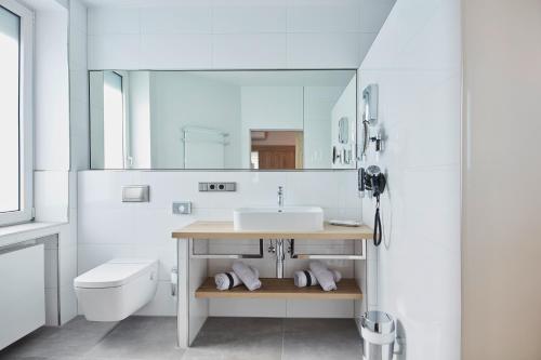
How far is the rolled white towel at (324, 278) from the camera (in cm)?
251.2
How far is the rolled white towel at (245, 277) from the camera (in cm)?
250.0
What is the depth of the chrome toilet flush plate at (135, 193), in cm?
281.6
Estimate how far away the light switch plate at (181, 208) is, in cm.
280.1
